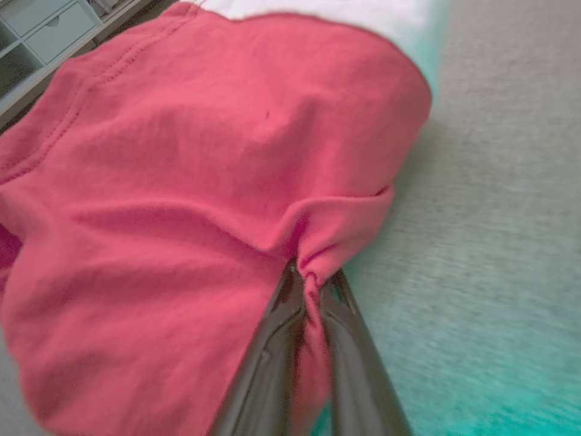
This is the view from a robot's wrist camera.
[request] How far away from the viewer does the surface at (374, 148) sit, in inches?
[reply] Its depth is about 3.4 inches.
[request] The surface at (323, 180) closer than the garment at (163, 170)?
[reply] Yes.
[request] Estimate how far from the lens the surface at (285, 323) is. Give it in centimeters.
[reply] It's roughly 7.1 centimeters from the lens.
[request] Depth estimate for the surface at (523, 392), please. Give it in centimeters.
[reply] Around 6.3 centimeters.
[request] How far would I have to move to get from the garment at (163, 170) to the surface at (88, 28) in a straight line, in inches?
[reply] Roughly 93.6 inches.
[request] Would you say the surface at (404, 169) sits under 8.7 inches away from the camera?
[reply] Yes.
